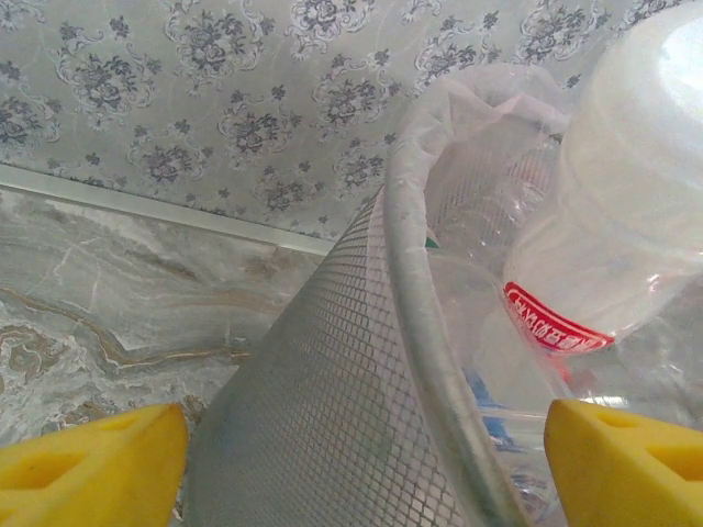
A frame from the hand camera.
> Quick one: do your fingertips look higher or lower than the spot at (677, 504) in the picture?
In the picture, the fingertips appear higher than the spot at (677, 504).
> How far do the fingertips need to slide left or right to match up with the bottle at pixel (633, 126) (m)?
The lateral shift required before the jaws line up with the bottle at pixel (633, 126) is 0.06m to the right.
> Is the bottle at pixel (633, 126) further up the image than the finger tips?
Yes.
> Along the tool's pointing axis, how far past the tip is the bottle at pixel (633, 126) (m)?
Moving straight along its axis, the tool tip reaches the level of the bottle at pixel (633, 126) after 0.03m.
